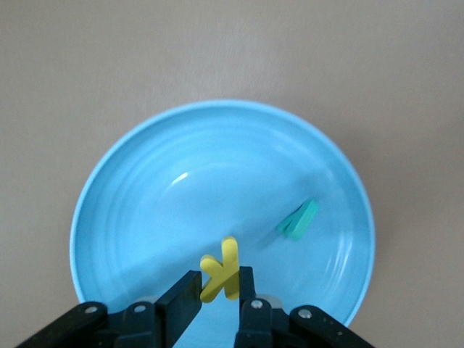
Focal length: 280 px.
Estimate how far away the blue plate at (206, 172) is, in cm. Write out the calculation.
Real size ≈ 18.7 cm
Edges: (78, 200), (372, 216)
Apparent size = √((372 - 78)² + (216 - 200)²) = 294 px
Distance from the camera = focal length × real size / apparent size = 280 × 18.7 / 294 = 17.8 cm
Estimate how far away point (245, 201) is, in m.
0.197
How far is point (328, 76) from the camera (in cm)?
19.7
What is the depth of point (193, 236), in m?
0.198
